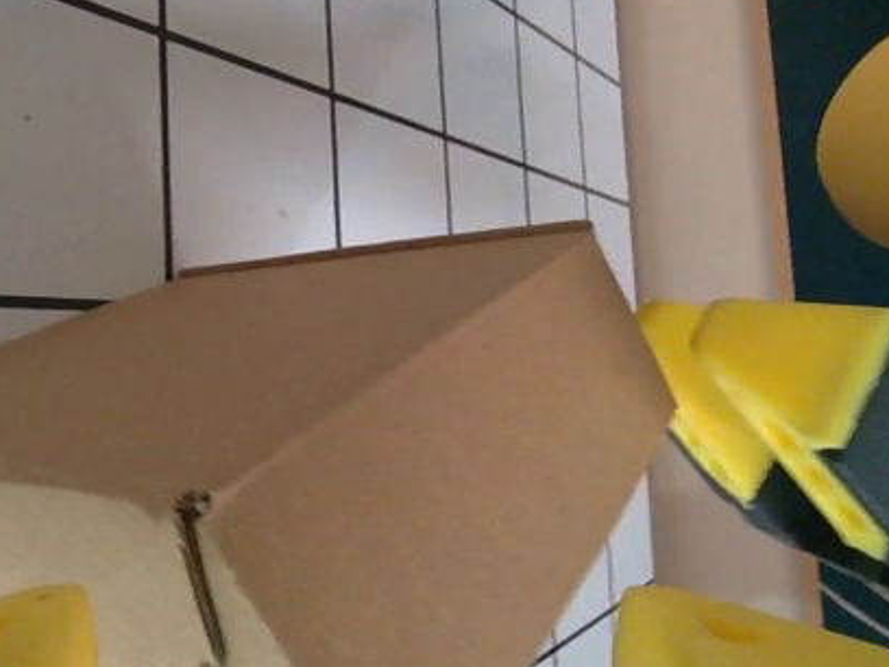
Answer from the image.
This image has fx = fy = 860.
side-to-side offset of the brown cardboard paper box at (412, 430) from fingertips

right: 1.0 cm

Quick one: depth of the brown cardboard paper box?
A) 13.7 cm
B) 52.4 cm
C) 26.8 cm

A)

